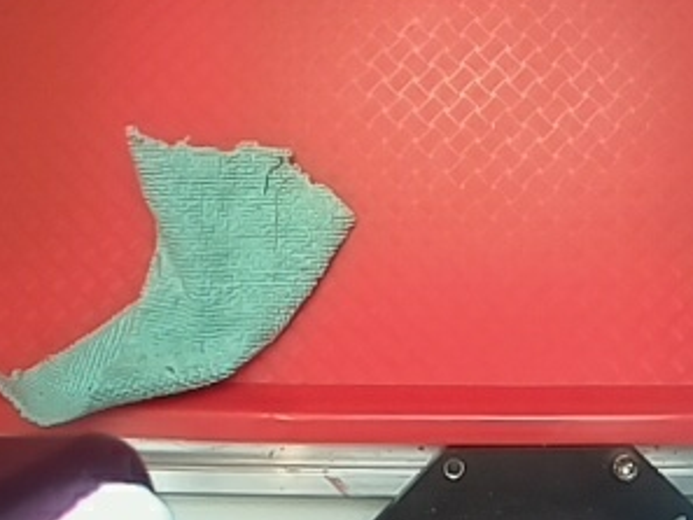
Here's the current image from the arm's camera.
From where the picture was taken, pixel (498, 229) is about 285 millimetres away.
The z-distance from the camera to pixel (626, 441) is 266 millimetres.
Seen from the camera, pixel (565, 103) lies at a depth of 283 millimetres.
The distance between the camera and pixel (222, 486) comes out to 294 millimetres.
In this image, the depth of pixel (276, 280) is roughly 287 millimetres.
